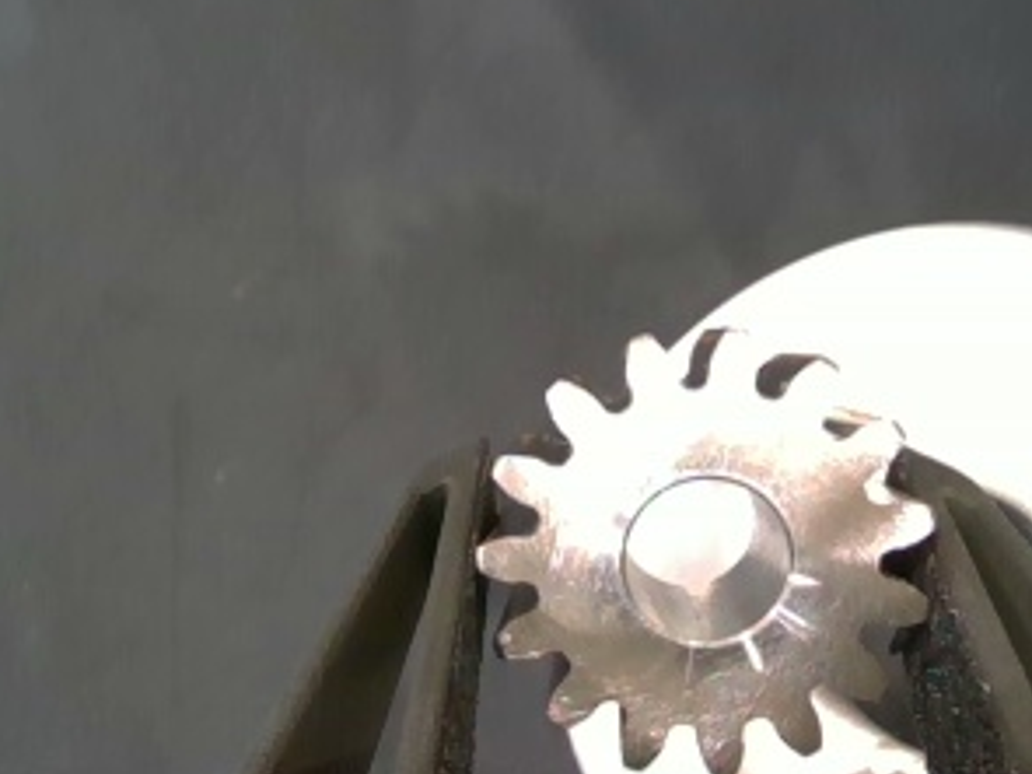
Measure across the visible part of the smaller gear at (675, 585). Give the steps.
Physical span ≈ 3.9 cm
Endpoints: (554, 720), (835, 407)
Span in the image = √((835 − 554)² + (720 − 407)²) = 421 px
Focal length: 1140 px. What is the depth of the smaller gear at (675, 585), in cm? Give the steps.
Depth = focal length × physical span ÷ span in the image = 1140 × 3.9 ÷ 421 = 10.6 cm
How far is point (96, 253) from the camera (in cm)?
20.5
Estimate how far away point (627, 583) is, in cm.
10.6
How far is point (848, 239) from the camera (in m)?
0.210
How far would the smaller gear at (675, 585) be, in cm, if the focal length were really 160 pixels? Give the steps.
Depth = focal length × physical span ÷ span in the image = 160 × 3.9 ÷ 421 = 1.5 cm
